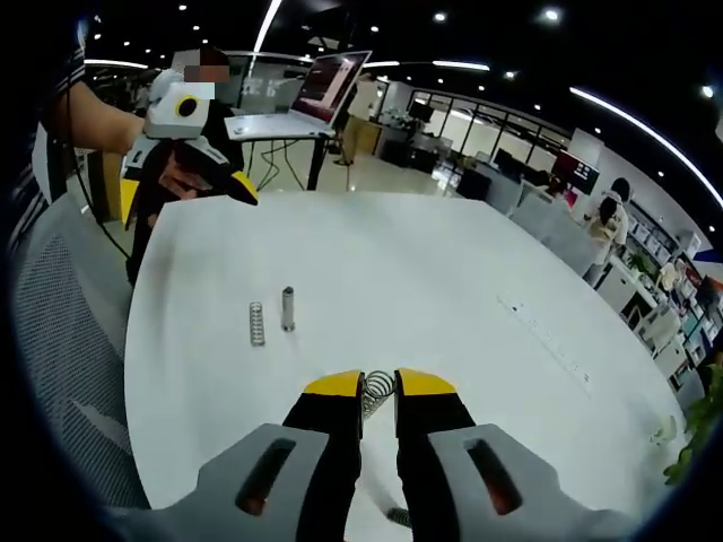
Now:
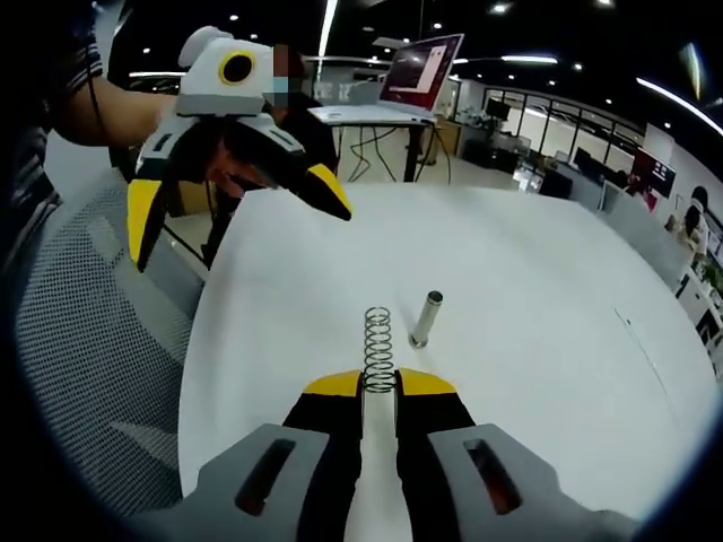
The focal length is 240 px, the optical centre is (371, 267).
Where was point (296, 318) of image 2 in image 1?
[200, 313]
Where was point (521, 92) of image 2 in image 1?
[448, 95]
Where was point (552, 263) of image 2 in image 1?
[431, 260]
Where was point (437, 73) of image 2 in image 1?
[340, 90]
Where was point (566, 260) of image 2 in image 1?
[448, 256]
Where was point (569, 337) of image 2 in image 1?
[435, 323]
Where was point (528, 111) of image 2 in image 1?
[453, 113]
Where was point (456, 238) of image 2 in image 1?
[335, 242]
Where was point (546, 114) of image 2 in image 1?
[471, 116]
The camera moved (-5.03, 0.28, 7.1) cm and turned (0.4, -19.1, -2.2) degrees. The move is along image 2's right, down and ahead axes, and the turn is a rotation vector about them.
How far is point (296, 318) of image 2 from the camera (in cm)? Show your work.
Same point in image 1: (200, 313)
Lens distortion: too large to triangulate
Estimated depth ≈ 21.0 cm
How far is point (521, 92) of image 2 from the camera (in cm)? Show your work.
Same point in image 1: (448, 95)
Lens distortion: too large to triangulate
Estimated depth ≈ 368.4 cm
